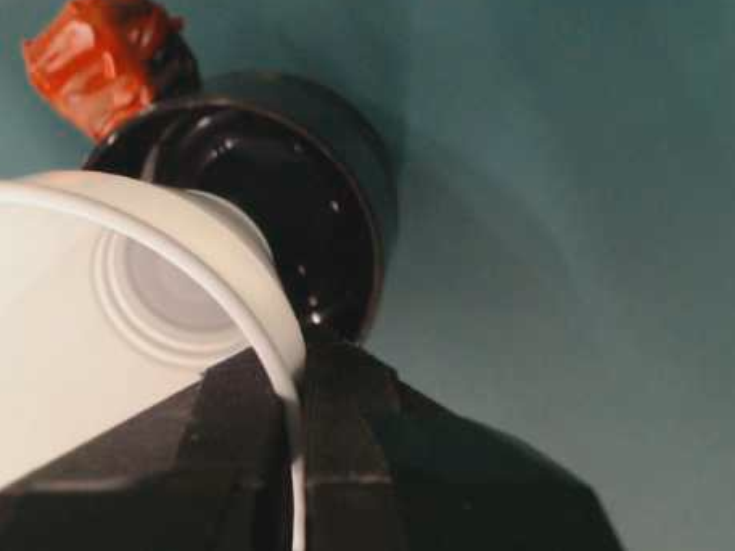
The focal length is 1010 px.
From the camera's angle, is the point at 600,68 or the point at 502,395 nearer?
the point at 600,68

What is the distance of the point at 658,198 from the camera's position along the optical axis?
27.0 centimetres

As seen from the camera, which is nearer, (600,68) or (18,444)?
(18,444)

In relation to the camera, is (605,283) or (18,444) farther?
(605,283)

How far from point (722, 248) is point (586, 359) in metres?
0.047

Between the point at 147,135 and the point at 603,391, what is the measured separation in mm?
147

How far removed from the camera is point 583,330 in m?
0.282

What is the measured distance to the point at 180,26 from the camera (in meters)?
0.246

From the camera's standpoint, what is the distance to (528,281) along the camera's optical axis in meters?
0.280

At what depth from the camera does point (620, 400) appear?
287 millimetres

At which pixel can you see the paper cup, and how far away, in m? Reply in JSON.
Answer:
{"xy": [12, 379], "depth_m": 0.153}

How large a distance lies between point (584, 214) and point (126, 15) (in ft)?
0.422

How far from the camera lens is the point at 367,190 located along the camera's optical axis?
0.707 ft

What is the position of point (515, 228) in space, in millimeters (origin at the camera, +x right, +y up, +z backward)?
(40, 13, -277)

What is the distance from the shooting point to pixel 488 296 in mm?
283

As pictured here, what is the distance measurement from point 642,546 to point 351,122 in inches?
6.20

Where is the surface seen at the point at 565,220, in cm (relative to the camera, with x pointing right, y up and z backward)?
(5.3, 1.5, -27.5)

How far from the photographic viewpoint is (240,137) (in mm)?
250
